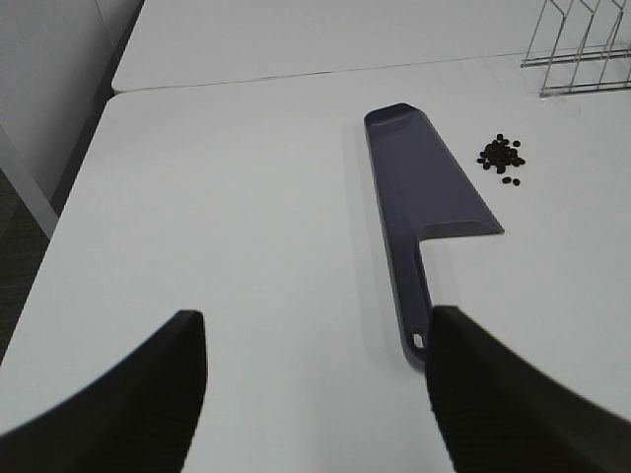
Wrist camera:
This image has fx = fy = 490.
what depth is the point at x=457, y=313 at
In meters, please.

about 0.113 m

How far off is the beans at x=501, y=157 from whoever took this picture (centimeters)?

about 53.0 cm

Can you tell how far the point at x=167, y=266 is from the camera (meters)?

about 0.459 m

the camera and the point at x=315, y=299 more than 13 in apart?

yes

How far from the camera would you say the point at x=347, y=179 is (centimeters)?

about 52.2 cm

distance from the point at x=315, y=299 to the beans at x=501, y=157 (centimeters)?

about 26.5 cm

